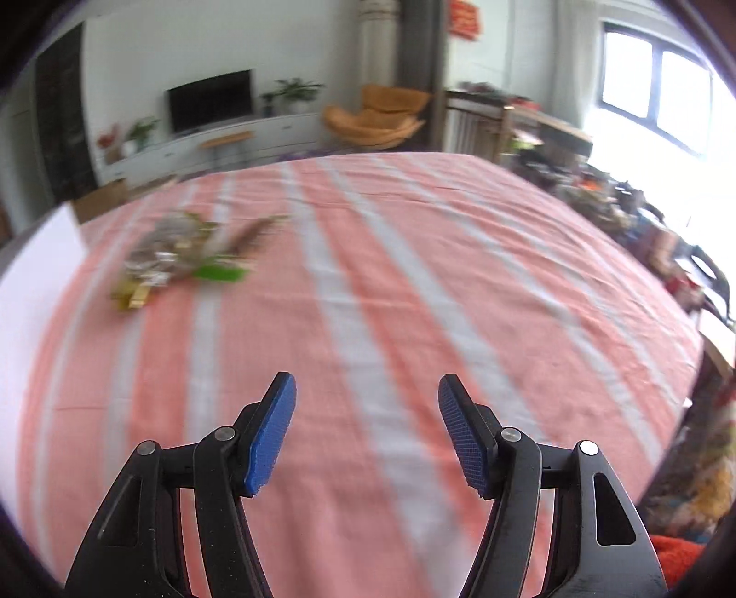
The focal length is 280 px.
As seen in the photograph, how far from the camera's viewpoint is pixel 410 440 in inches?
6.03

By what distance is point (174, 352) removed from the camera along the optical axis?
7.45 inches

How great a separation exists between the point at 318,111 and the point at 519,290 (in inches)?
115.96

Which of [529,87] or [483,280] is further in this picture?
[529,87]

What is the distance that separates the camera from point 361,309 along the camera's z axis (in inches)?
9.10

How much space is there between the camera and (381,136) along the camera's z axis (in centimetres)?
162.0

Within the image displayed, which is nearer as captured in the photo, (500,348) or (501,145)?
(500,348)

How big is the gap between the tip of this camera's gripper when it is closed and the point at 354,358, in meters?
0.067

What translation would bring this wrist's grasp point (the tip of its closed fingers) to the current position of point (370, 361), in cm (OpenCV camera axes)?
(0.3, 0.3, 6.5)

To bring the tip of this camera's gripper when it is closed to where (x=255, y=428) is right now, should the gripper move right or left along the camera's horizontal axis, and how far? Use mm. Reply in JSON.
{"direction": "left", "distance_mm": 34}

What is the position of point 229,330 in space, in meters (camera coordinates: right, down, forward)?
(-0.109, 0.021, 0.210)

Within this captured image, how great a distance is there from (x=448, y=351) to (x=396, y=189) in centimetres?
31.4

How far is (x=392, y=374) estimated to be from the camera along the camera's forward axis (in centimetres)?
18.7

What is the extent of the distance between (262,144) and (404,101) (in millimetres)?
1382

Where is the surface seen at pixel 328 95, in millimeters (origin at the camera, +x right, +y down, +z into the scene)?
(-367, -2123, 2299)

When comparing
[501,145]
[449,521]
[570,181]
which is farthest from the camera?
[501,145]

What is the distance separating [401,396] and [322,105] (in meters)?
3.044

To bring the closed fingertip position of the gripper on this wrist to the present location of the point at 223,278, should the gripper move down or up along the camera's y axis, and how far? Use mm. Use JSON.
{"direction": "up", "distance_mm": 62}

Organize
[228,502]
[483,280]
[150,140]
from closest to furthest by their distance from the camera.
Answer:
[228,502]
[483,280]
[150,140]

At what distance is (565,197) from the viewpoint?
58.8 centimetres

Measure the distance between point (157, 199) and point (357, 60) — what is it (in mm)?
2857

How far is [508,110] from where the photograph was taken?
1413 mm

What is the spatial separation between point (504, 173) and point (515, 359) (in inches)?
22.41

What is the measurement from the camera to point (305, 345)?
20.3 centimetres

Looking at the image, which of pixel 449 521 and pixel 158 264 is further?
pixel 158 264

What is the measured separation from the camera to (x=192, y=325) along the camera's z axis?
0.690ft

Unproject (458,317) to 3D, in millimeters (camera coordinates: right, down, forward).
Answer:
(79, 11, 229)
